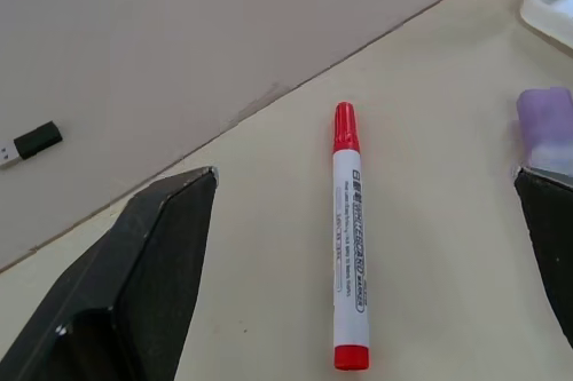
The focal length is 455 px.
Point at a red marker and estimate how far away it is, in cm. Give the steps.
Location: (348, 234)
Opposite edges: (334, 236), (364, 236)
Size in pixels = 364 - 334 = 30 px
True size ≈ 1.3 cm
Depth = focal length * true size / size in pixels = 455 * 1.3 / 30 = 19.7 cm
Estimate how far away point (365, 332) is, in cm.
17.6
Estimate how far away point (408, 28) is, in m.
0.281
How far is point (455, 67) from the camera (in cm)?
25.9
